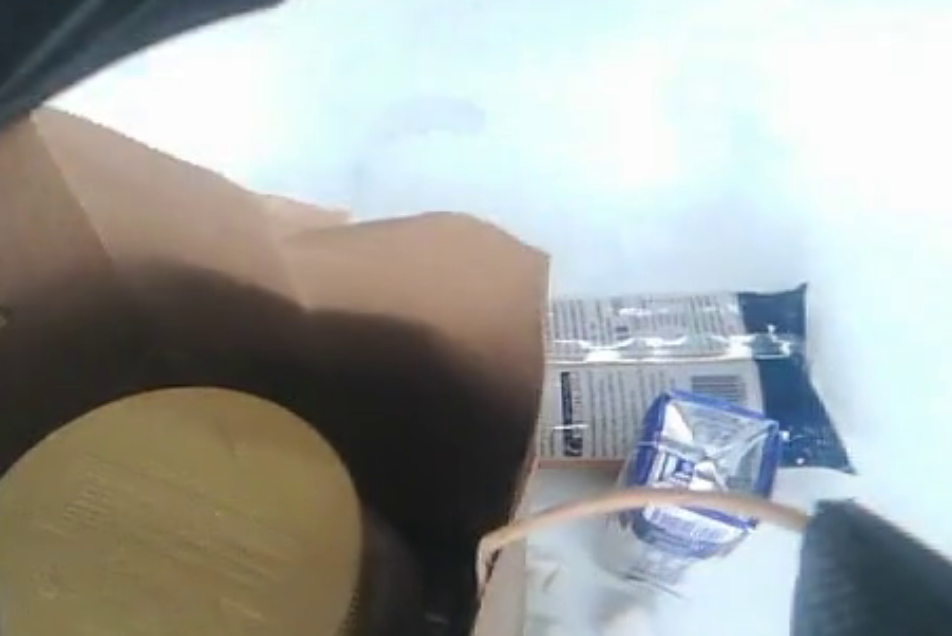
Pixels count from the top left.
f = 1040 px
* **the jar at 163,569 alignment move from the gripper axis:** Left 48 mm and down 62 mm.
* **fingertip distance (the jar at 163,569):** 119 mm.
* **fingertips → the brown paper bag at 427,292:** 140 mm.
